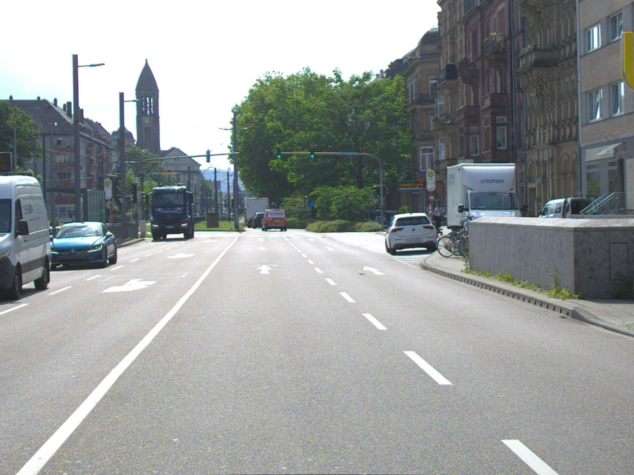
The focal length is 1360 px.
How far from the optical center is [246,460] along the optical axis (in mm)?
8563

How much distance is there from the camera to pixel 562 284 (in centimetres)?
2481

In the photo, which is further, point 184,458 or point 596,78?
point 596,78

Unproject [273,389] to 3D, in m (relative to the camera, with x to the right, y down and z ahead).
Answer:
(-0.39, 1.35, 12.12)

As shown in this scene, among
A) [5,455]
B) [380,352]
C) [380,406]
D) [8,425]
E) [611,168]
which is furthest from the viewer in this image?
[611,168]

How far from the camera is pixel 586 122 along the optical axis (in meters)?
70.0

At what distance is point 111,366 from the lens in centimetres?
1408

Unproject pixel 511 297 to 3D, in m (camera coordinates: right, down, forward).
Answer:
(3.80, 1.17, 26.57)

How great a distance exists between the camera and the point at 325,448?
9090 millimetres

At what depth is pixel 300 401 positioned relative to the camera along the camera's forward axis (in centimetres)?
1136

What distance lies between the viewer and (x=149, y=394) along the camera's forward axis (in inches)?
461

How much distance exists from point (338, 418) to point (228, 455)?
176 centimetres

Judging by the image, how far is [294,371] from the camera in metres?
13.6

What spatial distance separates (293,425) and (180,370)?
3.72 meters

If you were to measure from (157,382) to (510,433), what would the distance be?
4.08 meters

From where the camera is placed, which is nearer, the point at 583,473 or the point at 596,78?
the point at 583,473

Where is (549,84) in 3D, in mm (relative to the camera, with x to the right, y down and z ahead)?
(13168, -8618, 76957)

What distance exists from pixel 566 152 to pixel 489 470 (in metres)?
67.1

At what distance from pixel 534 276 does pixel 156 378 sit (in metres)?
15.3

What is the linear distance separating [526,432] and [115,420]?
3.03 meters

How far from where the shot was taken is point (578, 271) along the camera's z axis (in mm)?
23559

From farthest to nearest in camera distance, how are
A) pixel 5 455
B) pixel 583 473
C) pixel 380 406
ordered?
pixel 380 406
pixel 5 455
pixel 583 473

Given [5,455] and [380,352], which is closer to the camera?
[5,455]
